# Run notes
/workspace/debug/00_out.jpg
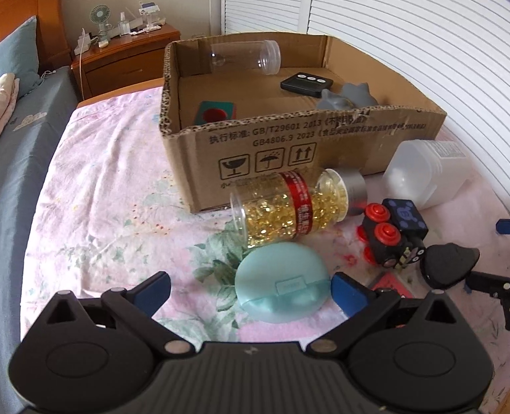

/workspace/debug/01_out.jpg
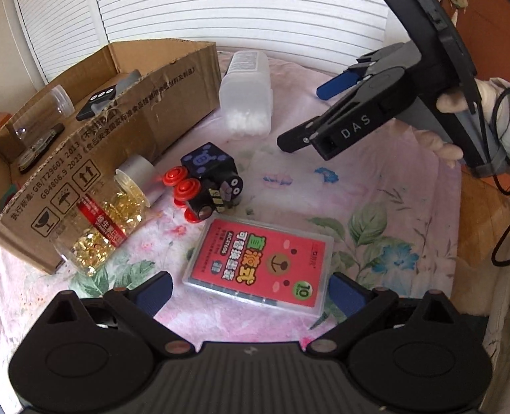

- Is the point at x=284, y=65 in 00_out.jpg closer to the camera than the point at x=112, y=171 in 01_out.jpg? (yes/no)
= No
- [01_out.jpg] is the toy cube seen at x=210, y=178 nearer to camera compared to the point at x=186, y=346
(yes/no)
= No
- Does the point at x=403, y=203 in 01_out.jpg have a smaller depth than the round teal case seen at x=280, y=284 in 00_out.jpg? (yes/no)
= No
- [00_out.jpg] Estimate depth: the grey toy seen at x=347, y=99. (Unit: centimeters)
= 20.5
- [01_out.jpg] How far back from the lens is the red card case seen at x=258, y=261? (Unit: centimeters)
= 14.9
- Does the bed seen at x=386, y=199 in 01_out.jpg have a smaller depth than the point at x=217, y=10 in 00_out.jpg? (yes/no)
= Yes
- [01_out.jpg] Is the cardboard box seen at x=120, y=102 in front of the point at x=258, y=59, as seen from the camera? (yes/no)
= Yes
